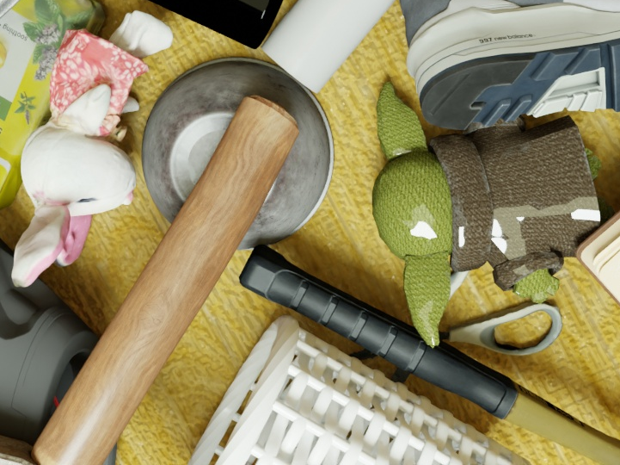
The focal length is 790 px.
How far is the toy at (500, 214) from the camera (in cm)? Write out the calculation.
Opposite edges: (385, 83), (545, 300)
Real size: about 17.9 cm
Size in pixels = sqrt((545 - 385)^2 + (300 - 83)^2) = 270 px
Depth = focal length * real size / size in pixels = 790 * 17.9 / 270 = 52.4 cm
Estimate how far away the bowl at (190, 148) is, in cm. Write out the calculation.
Opposite edges: (141, 153), (333, 153)
Real size: about 13.6 cm
Size in pixels = 333 - 141 = 192 px
Depth = focal length * real size / size in pixels = 790 * 13.6 / 192 = 56.0 cm
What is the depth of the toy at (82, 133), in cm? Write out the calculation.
Opposite edges: (129, 12), (66, 265)
Real size: about 17.9 cm
Size in pixels = sqrt((129 - 66)^2 + (265 - 12)^2) = 261 px
Depth = focal length * real size / size in pixels = 790 * 17.9 / 261 = 54.2 cm
